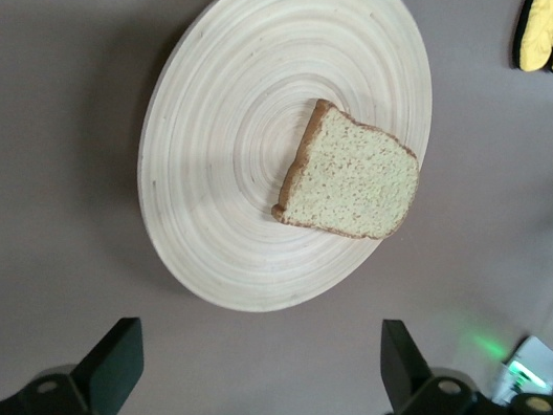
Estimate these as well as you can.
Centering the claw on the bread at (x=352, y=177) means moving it seven centimetres right and five centimetres up.
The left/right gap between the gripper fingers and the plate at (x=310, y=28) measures three centimetres right.
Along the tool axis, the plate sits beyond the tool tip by eighteen centimetres.
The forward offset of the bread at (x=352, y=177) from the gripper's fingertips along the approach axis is twenty-four centimetres.
